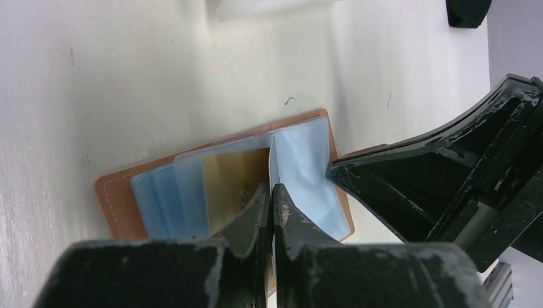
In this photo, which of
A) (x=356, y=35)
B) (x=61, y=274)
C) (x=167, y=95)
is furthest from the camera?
(x=356, y=35)

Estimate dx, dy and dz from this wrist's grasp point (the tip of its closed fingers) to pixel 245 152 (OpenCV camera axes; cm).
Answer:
(-1.6, -2.0, 1.3)

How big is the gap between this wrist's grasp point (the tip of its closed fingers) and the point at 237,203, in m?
0.02

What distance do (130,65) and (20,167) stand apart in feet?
0.20

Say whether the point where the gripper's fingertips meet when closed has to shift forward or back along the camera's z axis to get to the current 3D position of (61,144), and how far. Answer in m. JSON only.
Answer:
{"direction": "back", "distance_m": 0.036}

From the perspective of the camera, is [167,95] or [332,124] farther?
[332,124]

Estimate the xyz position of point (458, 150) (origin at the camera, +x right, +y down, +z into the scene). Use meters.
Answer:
(0.092, -0.002, 0.138)

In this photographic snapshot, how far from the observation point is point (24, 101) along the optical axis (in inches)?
4.18

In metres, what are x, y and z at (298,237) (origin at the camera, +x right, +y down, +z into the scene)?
(0.006, 0.023, 0.078)

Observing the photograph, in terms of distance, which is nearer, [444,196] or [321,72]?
[444,196]

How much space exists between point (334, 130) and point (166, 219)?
0.14m

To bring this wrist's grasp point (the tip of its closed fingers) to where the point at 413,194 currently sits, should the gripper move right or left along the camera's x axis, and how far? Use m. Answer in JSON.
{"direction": "right", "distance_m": 0.084}

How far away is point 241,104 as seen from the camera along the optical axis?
16.8 centimetres

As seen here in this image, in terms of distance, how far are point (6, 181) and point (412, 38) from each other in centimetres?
35.6

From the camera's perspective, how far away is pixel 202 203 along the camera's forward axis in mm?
146

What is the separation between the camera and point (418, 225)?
164 mm

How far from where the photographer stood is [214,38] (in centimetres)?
15.7

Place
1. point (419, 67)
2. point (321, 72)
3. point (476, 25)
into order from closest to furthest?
point (321, 72), point (419, 67), point (476, 25)

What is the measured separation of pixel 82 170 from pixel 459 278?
135 millimetres

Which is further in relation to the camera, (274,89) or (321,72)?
(321,72)

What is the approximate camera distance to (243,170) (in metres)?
0.16

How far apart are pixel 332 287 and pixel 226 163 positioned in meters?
0.13

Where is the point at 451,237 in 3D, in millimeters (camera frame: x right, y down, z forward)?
(90, 43, 141)

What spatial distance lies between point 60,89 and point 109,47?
28mm

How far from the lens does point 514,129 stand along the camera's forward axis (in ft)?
0.38

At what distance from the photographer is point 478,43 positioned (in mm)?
456

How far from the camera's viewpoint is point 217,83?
0.16 meters
